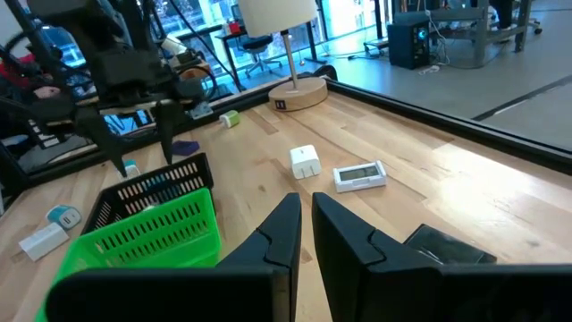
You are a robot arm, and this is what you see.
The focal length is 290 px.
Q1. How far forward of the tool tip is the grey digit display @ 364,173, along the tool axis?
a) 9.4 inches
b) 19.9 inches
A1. a

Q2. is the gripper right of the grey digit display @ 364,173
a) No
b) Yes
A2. a

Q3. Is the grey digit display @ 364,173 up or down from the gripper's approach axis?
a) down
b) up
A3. a

